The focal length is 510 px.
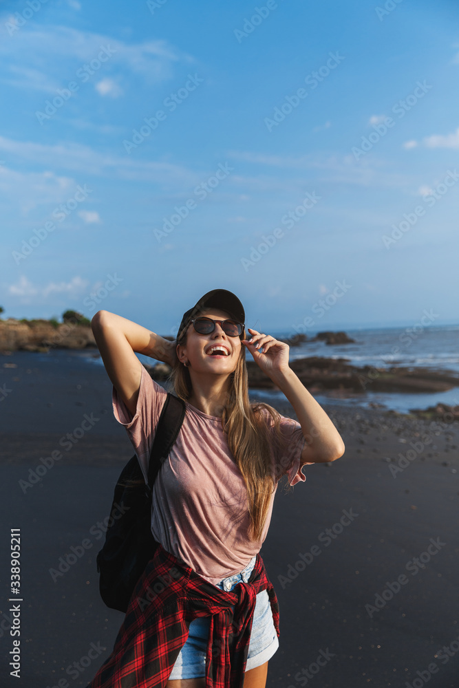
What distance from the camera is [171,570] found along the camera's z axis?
2.12 m

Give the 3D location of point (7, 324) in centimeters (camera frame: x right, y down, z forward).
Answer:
(-1262, -111, 2906)

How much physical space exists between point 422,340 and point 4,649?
4733cm

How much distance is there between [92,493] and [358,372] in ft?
53.3

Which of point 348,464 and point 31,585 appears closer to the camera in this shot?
point 31,585

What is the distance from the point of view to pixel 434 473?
759cm

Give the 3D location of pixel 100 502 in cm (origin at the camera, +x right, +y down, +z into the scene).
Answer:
(-145, 178, 574)

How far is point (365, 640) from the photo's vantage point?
12.4 feet

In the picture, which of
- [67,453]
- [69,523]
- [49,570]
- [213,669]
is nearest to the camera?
[213,669]

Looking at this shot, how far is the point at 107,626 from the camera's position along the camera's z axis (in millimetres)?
3779

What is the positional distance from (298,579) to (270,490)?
8.66 ft

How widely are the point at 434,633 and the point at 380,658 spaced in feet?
1.86

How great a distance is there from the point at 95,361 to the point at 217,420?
2014 cm

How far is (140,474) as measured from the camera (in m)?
2.39

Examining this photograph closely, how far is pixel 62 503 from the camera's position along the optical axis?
18.4 feet

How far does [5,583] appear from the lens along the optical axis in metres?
4.08

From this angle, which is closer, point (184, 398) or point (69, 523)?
point (184, 398)

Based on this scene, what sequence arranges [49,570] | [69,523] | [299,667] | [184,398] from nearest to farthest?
1. [184,398]
2. [299,667]
3. [49,570]
4. [69,523]

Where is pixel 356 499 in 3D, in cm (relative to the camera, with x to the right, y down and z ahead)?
(158, 195, 639)

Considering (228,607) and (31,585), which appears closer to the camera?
(228,607)

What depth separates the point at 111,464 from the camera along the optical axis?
707cm

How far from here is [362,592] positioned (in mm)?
4406

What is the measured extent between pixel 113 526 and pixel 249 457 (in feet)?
2.34
